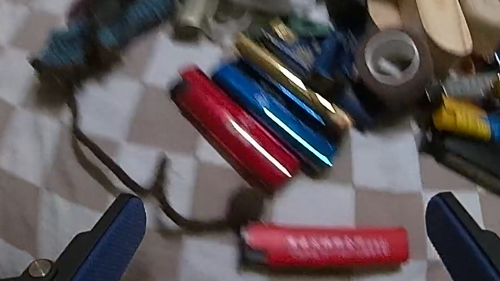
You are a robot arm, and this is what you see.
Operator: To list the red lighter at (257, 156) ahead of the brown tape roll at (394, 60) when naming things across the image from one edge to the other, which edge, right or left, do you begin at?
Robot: left
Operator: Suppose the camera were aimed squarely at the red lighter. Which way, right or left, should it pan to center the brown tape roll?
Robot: right
